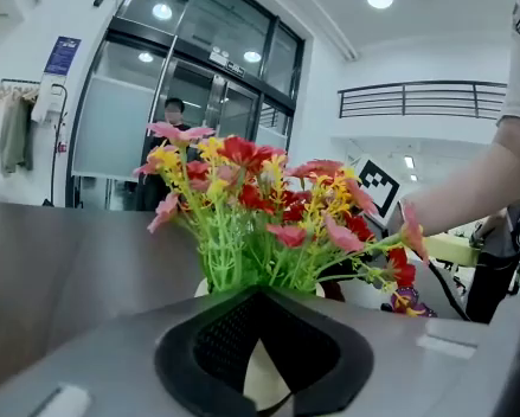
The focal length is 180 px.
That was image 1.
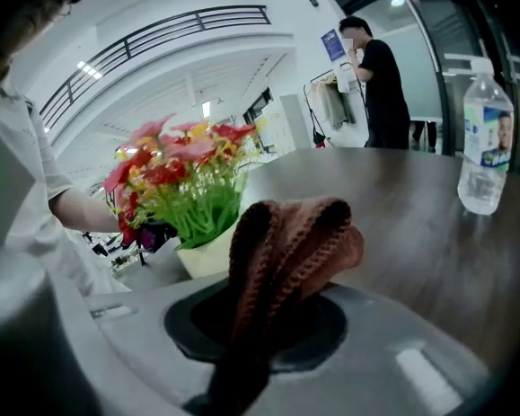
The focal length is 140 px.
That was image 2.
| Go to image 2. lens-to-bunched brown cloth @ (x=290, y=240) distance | 0.10 m |
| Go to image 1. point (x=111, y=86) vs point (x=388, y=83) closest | point (x=111, y=86) |
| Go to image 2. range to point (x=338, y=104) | 1.40 m |
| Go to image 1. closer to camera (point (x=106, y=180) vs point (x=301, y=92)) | point (x=106, y=180) |
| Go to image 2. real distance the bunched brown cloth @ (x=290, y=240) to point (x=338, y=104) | 2.19 m |
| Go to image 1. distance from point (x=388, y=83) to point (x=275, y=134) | 2.86 m |
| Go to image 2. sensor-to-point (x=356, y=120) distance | 1.50 m |
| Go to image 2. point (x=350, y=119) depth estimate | 1.57 m |
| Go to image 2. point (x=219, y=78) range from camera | 2.28 m |
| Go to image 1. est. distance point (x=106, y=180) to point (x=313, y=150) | 3.66 m |
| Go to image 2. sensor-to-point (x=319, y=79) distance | 1.46 m |
